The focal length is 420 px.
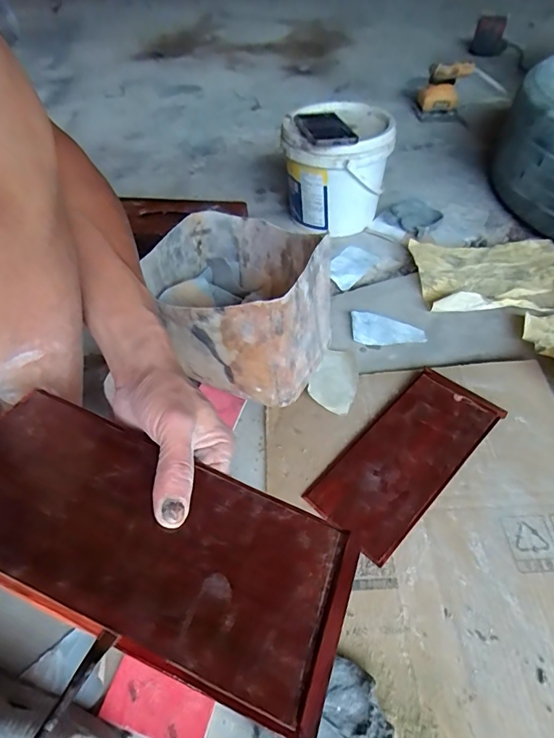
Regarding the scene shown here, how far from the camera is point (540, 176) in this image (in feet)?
2.373

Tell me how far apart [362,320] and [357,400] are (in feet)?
0.514

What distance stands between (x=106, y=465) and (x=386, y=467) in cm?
33.5

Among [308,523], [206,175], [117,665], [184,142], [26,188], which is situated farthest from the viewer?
[184,142]

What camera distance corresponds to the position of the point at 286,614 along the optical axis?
24.3cm

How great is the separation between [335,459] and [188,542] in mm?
294

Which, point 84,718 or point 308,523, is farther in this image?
point 84,718

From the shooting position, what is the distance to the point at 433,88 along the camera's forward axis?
1100mm

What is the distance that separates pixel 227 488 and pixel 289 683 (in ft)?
0.373

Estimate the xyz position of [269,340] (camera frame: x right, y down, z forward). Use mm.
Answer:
(-8, -32, 470)

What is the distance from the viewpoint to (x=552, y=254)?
0.742 metres

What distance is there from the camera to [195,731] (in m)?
0.374

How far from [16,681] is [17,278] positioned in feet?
1.274

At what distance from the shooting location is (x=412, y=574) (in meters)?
0.438

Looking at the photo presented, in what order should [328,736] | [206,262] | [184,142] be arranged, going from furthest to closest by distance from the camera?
1. [184,142]
2. [206,262]
3. [328,736]

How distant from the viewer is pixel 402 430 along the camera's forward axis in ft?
1.748

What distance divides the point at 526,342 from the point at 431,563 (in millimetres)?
357

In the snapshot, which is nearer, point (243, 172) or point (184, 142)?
point (243, 172)

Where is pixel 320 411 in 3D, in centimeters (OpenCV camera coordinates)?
(5.9, 5.7, 57.1)

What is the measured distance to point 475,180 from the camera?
0.937 m

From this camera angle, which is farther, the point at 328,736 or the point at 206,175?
the point at 206,175

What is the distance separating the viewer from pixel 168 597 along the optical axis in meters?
0.236

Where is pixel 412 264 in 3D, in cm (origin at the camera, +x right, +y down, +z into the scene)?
(24.5, -18.7, 76.2)
